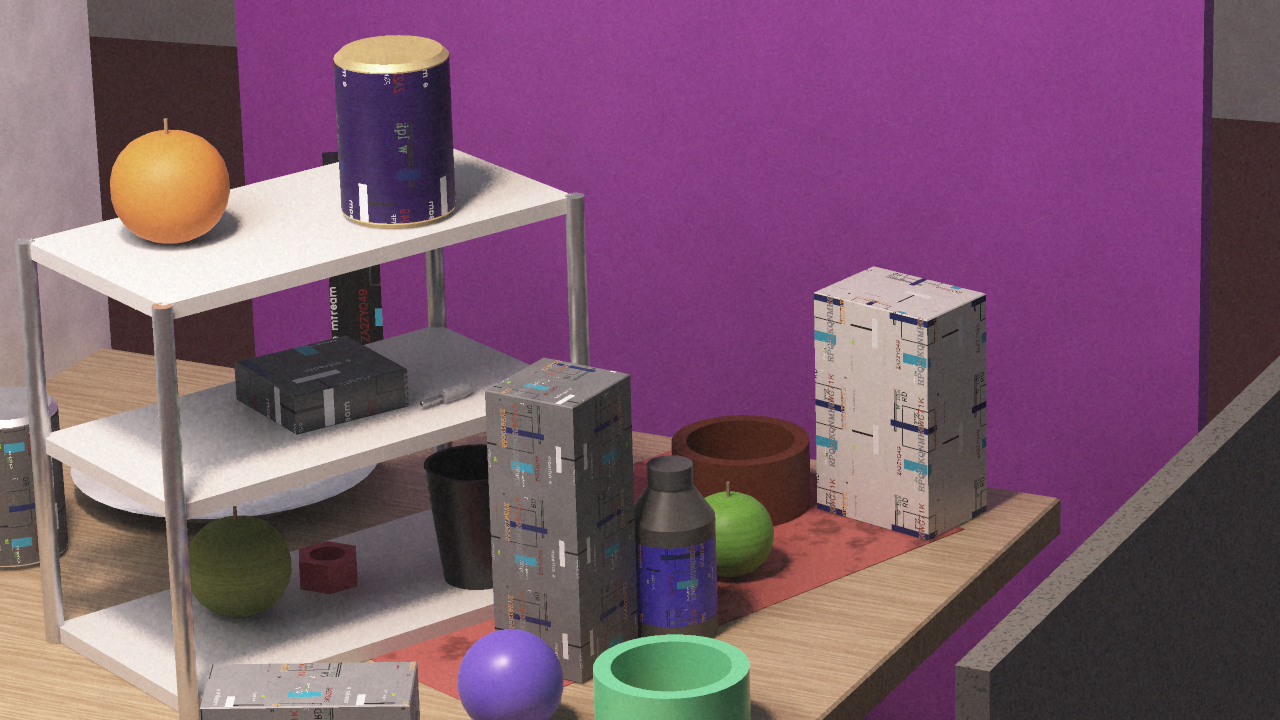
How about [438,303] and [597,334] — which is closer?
[438,303]

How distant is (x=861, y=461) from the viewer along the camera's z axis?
128.20 inches

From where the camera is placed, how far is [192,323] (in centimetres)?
595.1

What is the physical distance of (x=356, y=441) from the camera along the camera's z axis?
304.5 centimetres

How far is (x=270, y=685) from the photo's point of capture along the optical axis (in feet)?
9.424

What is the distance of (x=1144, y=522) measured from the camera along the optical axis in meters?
2.685

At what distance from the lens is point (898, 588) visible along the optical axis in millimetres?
3163

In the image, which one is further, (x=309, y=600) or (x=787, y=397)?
(x=787, y=397)

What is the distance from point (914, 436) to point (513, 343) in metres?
0.634

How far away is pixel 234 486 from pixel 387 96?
0.265 metres

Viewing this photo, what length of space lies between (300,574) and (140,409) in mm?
158

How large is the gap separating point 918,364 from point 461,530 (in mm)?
333

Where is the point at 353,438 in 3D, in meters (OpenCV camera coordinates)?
(-0.185, 0.051, 3.050)

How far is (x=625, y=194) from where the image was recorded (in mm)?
3685

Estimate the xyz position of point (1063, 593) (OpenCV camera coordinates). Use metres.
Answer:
(0.233, 0.128, 2.591)

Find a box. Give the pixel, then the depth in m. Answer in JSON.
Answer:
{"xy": [563, 509], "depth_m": 2.993}

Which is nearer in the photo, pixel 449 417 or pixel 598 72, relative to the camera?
pixel 449 417

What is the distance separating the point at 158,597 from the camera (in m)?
3.155

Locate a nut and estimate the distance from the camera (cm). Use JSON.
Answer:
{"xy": [328, 567], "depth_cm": 314.5}
